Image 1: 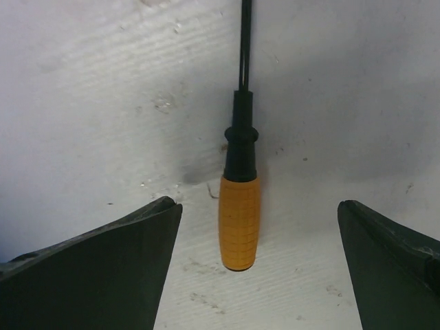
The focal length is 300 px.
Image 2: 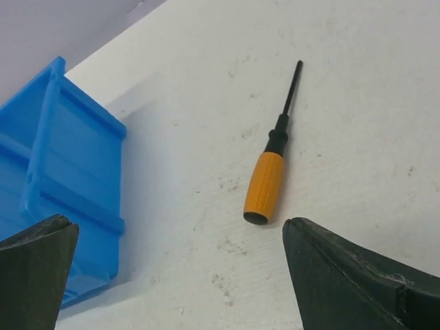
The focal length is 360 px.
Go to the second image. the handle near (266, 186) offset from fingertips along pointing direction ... 8.5 cm
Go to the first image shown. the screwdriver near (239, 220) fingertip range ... 1.3 cm
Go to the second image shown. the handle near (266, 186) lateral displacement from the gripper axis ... right by 6.2 cm
